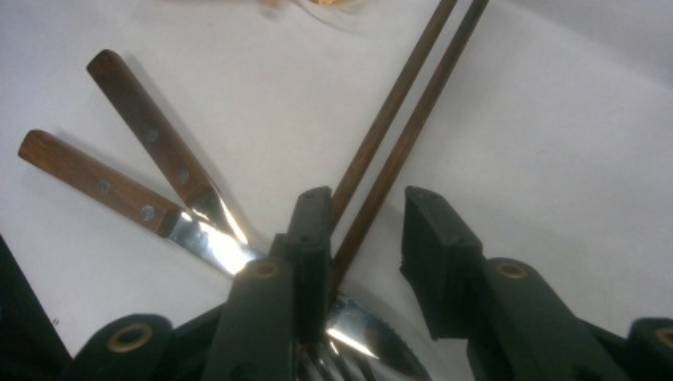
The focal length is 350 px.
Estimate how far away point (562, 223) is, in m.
0.110
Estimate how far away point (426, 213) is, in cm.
8.2
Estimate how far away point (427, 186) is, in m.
0.124
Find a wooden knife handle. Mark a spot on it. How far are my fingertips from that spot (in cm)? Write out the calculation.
Where the fingertips would meet: pixel (363, 211), depth ≈ 11.2 cm
Wooden knife handle: pixel (45, 151), depth ≈ 16.1 cm
Ahead = object depth - fingertip depth = 16.1 - 11.2 = 4.9 cm
Right of the fingertips ≈ -14.5 cm
Down from the fingertips ≈ -2.5 cm
Distance = √(ahead² + right² + down²) = √(4.9² + (-14.5)² + (-2.5)²) = 15.5 cm
